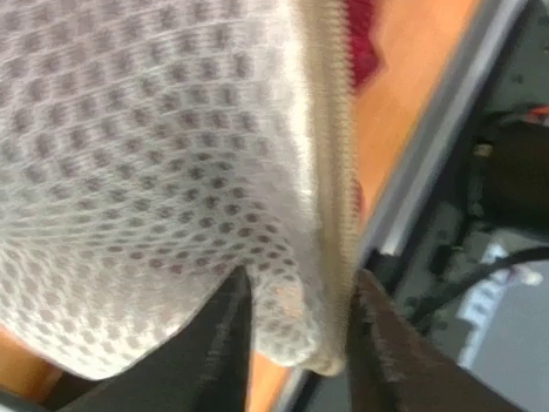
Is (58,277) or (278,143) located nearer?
(278,143)

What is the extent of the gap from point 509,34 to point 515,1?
0.020 metres

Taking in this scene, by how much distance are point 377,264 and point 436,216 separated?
4.3 centimetres

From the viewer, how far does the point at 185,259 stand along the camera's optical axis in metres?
0.136

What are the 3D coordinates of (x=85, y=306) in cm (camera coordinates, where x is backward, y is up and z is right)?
(-14.7, -1.9, -3.6)

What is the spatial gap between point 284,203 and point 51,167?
0.038 m

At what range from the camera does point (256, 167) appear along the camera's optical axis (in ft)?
0.396

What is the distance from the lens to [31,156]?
0.406ft

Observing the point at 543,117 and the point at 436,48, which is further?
the point at 543,117

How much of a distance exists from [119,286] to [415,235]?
27.7 cm

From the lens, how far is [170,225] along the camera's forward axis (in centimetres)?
13.1

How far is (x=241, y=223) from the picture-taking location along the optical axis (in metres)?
0.129

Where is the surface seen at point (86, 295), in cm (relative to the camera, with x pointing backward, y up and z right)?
(-14.5, -1.7, -3.5)

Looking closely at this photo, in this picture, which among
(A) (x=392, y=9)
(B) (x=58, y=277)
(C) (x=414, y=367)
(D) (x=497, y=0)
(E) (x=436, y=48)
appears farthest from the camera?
(D) (x=497, y=0)

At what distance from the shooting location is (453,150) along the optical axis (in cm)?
40.7

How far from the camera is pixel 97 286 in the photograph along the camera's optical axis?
0.143 m

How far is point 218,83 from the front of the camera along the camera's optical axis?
115mm

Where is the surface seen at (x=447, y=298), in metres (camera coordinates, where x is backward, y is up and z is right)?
(-0.425, -0.052, 0.097)

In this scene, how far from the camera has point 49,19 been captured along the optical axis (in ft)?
0.380

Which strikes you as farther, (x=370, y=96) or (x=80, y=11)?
(x=370, y=96)

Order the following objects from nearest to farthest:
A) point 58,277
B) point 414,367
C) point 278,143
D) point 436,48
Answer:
1. point 414,367
2. point 278,143
3. point 58,277
4. point 436,48

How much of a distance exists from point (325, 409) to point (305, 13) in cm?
30.8

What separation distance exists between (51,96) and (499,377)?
1.505 feet
